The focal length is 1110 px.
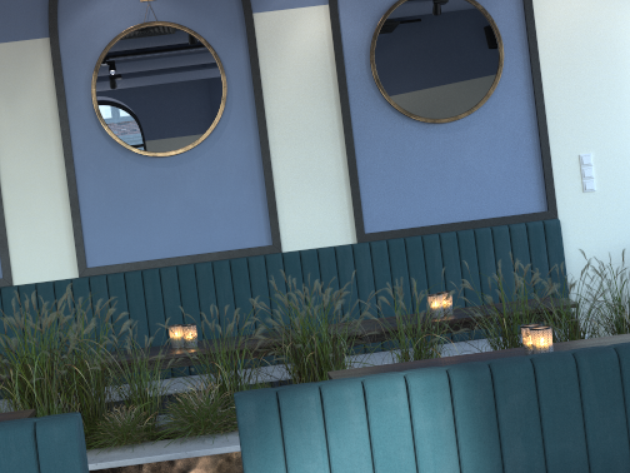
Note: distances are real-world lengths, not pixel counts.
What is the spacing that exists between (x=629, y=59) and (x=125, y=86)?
3230mm

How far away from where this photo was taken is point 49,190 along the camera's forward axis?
6930mm

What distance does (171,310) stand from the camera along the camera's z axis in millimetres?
6930

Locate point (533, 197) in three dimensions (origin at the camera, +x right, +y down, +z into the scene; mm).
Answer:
(1393, -253, 7217)

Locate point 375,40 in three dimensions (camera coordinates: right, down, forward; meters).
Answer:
(0.38, -1.24, 7.08)

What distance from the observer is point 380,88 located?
7.09m

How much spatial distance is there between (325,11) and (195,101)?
1.01 meters

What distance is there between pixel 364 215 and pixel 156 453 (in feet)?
9.59

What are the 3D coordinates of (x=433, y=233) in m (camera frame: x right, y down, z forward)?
(0.75, -0.02, 7.13)

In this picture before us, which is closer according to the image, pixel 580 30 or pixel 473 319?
pixel 473 319

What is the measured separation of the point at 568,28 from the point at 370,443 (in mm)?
4983

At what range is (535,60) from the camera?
7.18 meters

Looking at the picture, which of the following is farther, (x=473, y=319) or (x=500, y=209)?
(x=500, y=209)

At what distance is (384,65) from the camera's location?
710 cm

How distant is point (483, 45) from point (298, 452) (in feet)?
15.8

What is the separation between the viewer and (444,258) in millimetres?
7089

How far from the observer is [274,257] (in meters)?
6.99

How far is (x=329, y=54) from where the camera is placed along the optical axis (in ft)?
23.2

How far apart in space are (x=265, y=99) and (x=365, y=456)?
4.48 m

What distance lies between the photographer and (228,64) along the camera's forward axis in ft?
23.0
